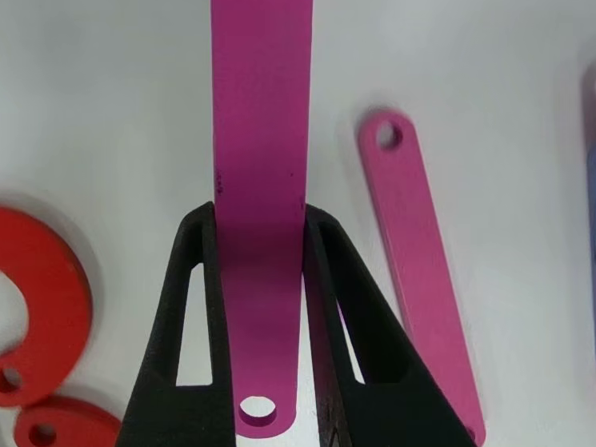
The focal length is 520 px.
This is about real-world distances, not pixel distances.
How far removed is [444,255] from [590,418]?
0.305ft

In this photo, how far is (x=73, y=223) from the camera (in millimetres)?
165

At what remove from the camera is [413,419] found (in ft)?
0.248

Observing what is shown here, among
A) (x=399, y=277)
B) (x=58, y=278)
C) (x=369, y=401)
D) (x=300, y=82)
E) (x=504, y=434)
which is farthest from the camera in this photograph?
(x=504, y=434)

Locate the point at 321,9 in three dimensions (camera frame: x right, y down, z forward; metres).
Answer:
(0.007, -0.069, 0.172)

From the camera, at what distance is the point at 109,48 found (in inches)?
6.29

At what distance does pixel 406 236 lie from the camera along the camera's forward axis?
182mm

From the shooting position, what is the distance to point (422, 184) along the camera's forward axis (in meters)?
0.180

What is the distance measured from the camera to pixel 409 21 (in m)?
0.178

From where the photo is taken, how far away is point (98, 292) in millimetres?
169

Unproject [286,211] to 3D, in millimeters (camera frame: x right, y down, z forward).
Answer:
(-3, -3, 118)

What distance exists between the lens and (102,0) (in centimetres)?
15.8

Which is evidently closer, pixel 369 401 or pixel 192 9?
pixel 369 401

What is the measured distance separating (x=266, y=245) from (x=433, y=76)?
9.7 cm

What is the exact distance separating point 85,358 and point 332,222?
0.108m

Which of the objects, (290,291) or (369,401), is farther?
(290,291)

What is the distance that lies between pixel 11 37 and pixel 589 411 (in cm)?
24.7

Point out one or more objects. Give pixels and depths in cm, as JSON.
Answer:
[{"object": "pink strip", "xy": [262, 160], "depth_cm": 11.4}]
